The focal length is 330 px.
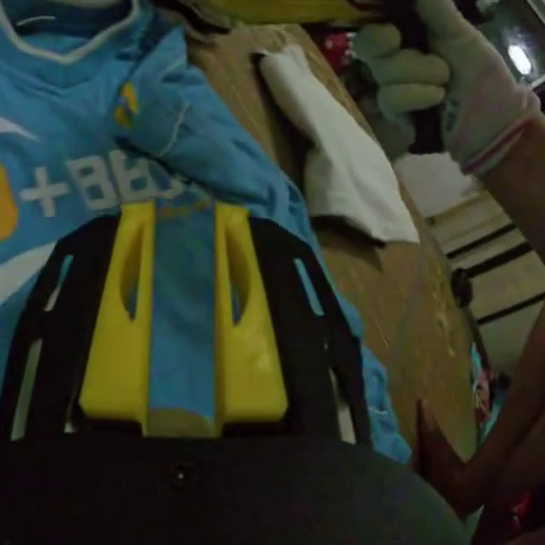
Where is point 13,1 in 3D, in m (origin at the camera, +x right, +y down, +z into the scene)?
(-0.206, -0.228, 0.152)

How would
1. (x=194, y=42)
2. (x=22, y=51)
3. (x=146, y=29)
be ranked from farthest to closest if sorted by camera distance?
(x=194, y=42), (x=146, y=29), (x=22, y=51)

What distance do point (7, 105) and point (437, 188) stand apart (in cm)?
387.1

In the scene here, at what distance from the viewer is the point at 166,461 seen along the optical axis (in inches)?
2.01

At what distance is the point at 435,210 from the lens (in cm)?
350.1

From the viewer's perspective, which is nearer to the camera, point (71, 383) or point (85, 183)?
point (71, 383)

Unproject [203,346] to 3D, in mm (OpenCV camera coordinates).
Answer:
(-52, 59, 254)

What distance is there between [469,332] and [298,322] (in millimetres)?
1563

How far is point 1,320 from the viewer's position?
0.14 meters

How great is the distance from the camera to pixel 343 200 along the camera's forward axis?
464mm

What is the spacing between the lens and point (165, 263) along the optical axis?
0.24 meters

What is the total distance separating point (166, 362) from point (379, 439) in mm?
360

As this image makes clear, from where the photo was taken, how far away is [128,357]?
0.228 ft

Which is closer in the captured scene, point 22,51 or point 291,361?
point 291,361

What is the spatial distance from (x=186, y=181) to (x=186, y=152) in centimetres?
2.8

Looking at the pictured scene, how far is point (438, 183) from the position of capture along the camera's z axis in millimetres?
3349

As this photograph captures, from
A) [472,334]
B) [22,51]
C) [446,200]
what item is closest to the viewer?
[22,51]

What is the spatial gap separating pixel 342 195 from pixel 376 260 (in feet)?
0.73

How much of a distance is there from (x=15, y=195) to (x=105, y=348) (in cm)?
16.6

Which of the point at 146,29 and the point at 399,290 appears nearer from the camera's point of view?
the point at 146,29

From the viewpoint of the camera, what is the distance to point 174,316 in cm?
24.0

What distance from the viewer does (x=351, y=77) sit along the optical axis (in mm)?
2556

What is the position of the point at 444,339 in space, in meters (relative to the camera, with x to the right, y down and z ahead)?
(0.514, 0.204, 0.930)
